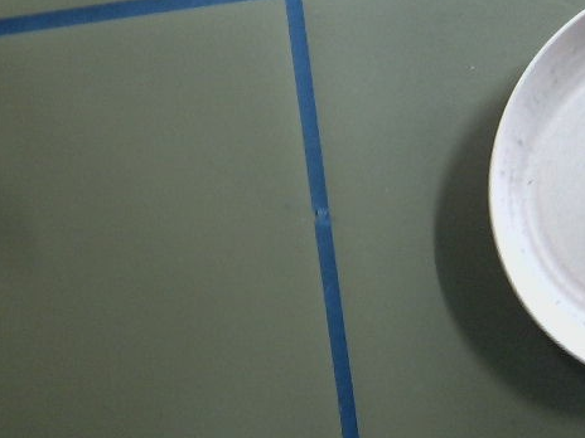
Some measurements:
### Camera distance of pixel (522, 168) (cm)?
Pixel (522, 168) sits 34.9 cm from the camera.

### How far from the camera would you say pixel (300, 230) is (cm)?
The camera is separated from pixel (300, 230) by 35.6 cm.

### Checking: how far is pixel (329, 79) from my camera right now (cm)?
Pixel (329, 79) is at a depth of 35.4 cm.

